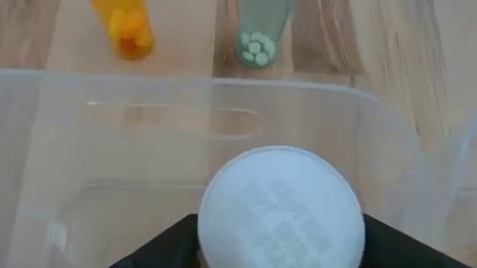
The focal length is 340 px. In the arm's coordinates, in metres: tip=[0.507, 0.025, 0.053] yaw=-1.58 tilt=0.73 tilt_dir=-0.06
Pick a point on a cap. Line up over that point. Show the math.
Cap: pixel (279, 230)
Where the gripper would land: (266, 223)
Offset right in the picture ≈ 0.000 m
Offset up in the picture ≈ -0.006 m
Picture right, in the arm's axes = (cos(yaw), sin(yaw)) = (cos(-1.58), sin(-1.58)) = (-0.009, -1.000)
Picture up, in the arm's axes = (-sin(yaw), cos(yaw)) = (1.000, -0.009)
Move = offset right × picture right + offset up × picture up = 0.000 × (-0.009, -1.000) + (-0.006) × (1.000, -0.009) = (-0.006, 0.000) m
New position = tip + move = (0.507, 0.025) + (-0.006, 0.000) = (0.501, 0.025) m
Distance to move = √((-0.006)² + 0.000²) = 0.006 m
Lined up before moving (within 0.02 m)? 0.006 < 0.02, so yes
